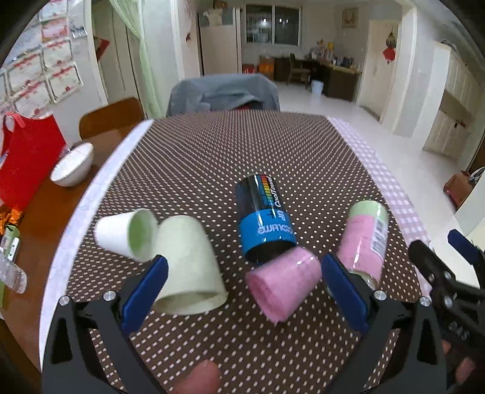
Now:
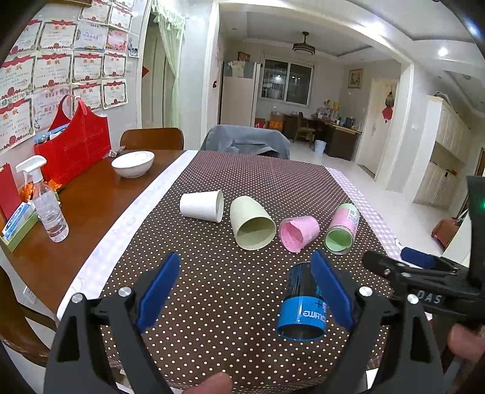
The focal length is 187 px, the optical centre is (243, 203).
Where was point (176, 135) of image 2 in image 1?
[133, 107]
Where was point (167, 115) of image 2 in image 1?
[139, 79]
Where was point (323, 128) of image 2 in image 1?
[319, 68]
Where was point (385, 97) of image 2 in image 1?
[385, 38]
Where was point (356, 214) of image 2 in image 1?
[385, 227]
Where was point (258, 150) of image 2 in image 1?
[237, 102]
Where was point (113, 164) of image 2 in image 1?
[52, 177]
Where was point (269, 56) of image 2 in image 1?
[249, 2]
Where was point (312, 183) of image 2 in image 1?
[309, 146]
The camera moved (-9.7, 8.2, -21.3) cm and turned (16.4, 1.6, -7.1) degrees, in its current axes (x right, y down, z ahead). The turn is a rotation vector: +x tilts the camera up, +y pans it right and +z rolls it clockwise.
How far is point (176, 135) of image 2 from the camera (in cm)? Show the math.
In image 1: (133, 107)
Lens distortion: too large to triangulate
Estimated depth ≈ 95.2 cm
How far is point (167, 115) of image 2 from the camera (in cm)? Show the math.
In image 1: (139, 79)
Lens distortion: too large to triangulate
Estimated depth ≈ 209.4 cm
